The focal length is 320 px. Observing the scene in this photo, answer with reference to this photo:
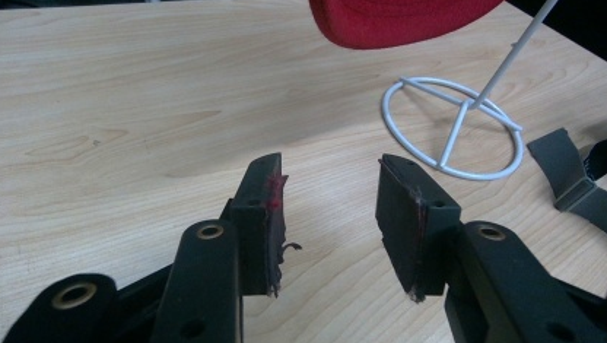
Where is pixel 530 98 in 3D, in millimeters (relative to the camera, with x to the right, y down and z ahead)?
(263, -85, 365)

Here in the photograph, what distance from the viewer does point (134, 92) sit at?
259 mm

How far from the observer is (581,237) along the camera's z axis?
0.805 feet

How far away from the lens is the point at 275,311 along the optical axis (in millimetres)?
173

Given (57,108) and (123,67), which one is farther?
(123,67)

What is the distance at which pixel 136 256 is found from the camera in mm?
179

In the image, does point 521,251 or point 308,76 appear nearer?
point 521,251

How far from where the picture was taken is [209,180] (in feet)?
0.717

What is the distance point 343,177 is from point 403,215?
15.5 cm

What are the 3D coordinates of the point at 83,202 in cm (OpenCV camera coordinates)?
(-13.5, 1.9, 19.3)

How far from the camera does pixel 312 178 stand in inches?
9.27

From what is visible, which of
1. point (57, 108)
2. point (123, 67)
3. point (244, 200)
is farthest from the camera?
point (123, 67)

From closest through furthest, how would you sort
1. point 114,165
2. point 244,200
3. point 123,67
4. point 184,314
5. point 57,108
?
point 184,314, point 244,200, point 114,165, point 57,108, point 123,67

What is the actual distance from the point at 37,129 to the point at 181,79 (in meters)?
0.112

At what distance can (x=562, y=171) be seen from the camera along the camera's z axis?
269 mm

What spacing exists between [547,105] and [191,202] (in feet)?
1.304

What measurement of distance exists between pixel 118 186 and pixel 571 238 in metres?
0.330

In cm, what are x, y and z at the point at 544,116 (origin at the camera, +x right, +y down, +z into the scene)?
(26.6, -6.1, 34.7)

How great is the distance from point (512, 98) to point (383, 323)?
31.1cm

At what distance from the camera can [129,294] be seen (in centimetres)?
6.3

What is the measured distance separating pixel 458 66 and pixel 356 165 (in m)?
0.231

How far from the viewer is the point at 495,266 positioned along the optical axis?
60 mm
